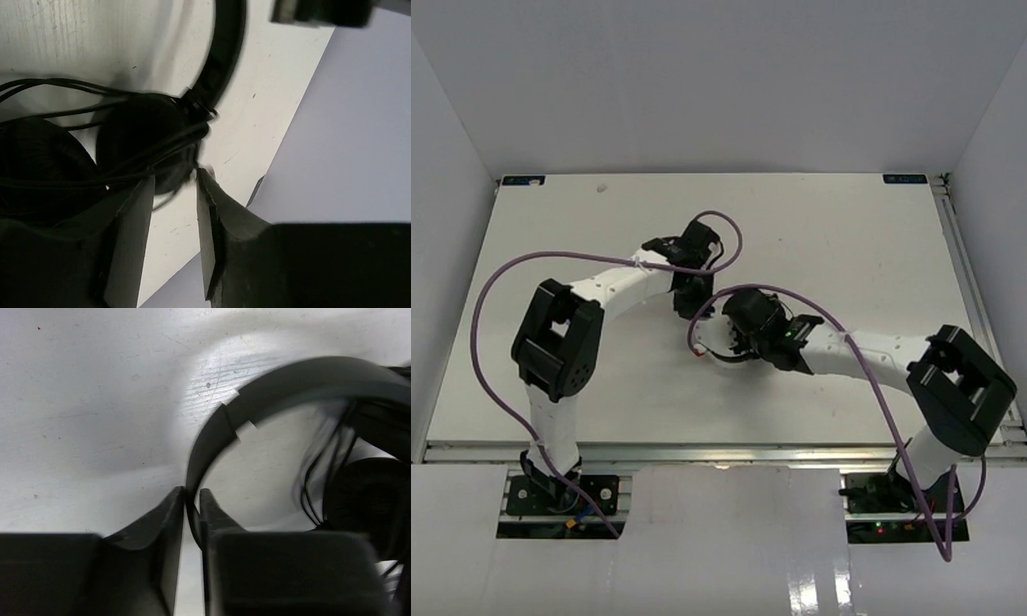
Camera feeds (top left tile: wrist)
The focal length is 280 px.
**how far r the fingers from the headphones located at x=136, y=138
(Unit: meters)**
It measures 0.040 meters.

